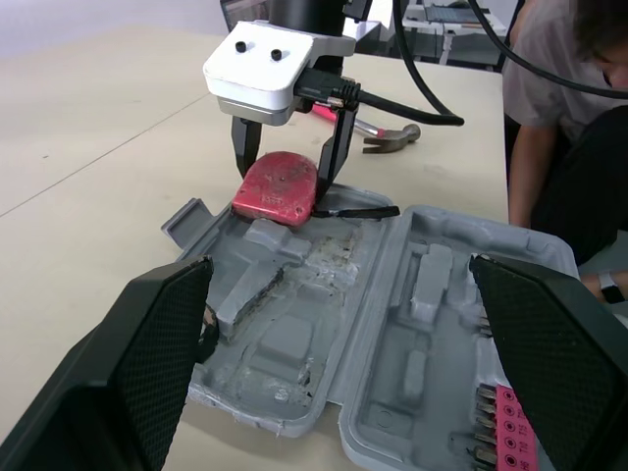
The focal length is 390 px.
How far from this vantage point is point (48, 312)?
24.7cm

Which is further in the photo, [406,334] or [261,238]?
[261,238]

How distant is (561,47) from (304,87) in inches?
26.99

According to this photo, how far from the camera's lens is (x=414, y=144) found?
16.74 inches

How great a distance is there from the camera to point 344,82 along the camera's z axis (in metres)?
0.195

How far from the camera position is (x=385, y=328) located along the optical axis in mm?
222

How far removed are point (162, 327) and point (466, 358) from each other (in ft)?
0.620

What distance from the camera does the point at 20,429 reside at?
0.053 metres

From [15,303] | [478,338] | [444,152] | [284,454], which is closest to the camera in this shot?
[284,454]

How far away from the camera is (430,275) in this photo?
250 mm

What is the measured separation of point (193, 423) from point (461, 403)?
0.441 ft

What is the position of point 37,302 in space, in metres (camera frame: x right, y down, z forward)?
(-0.178, 0.043, 0.252)

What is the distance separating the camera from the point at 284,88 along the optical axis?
17.9 centimetres

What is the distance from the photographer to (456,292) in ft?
0.806

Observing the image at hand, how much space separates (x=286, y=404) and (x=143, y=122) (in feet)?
1.288

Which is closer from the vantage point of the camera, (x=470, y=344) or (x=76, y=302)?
(x=470, y=344)

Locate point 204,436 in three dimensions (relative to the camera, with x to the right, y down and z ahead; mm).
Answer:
(-50, 96, 185)

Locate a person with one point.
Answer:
(553, 88)
